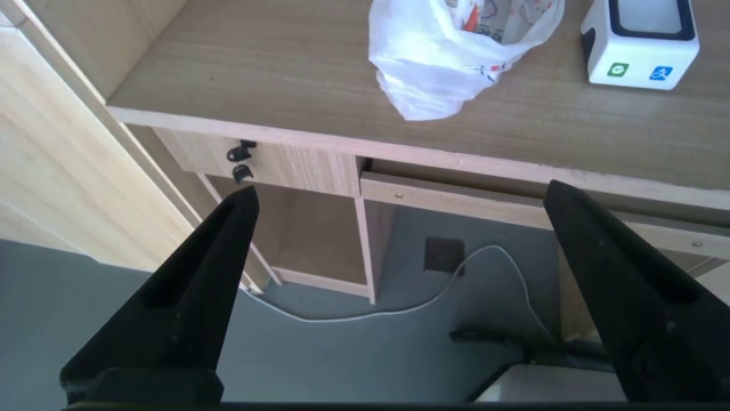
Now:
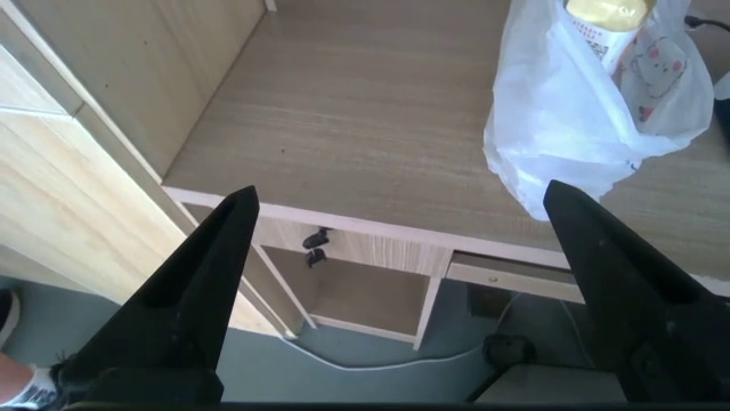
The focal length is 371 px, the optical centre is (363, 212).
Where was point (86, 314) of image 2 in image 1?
[66, 275]
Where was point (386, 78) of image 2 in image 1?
[308, 23]
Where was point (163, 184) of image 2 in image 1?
[107, 105]
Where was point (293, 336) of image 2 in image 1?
[259, 291]
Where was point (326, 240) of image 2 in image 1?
[249, 155]
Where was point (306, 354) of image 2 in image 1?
[272, 308]
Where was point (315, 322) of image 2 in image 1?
[280, 278]
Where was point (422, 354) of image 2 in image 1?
[379, 307]
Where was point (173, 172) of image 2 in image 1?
[117, 96]
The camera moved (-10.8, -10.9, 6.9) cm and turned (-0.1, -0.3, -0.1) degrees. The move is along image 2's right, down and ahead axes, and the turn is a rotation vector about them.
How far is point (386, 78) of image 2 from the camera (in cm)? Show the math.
Match in image 1: (308, 23)
Lens distortion: small
Corrected for the turn = (308, 23) rotated by (0.1, 0.3, 0.1) degrees = (310, 22)
Disparity in x = 310 - 386 = -76 px
Pixels from centre = 310 - 363 = -53 px
Depth = (focal length * move right - pixels from centre * move ahead) / disparity = (371 * (-10.8) - (-53) * 6.9) / (-76) = (-4006.8 - (-365.7)) / (-76) = -3641.1 / (-76) = 47.9 cm
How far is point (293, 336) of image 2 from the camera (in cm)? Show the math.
Match in image 1: (259, 291)
Lens distortion: small
Corrected for the turn = (259, 291) rotated by (0.1, 0.3, 0.1) degrees = (261, 290)
Disparity in y = 290 - 336 = -46 px
Pixels from centre = 290 - 212 = 78 px
Depth = (focal length * move down - pixels from centre * move ahead) / disparity = (371 * (-10.9) - 78 * 6.9) / (-46) = (-4043.9 - 538.2) / (-46) = -4582.1 / (-46) = 99.6 cm
